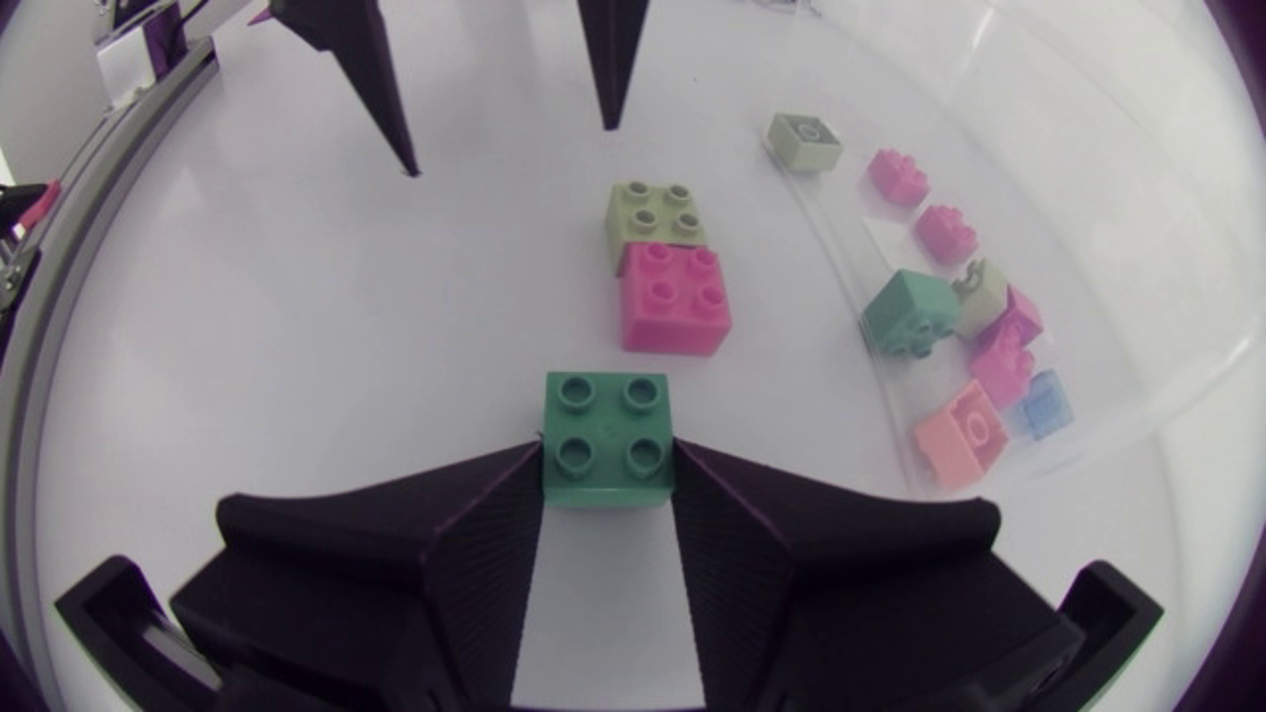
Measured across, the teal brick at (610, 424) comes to three centimetres.
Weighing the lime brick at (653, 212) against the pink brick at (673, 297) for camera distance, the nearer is the pink brick.
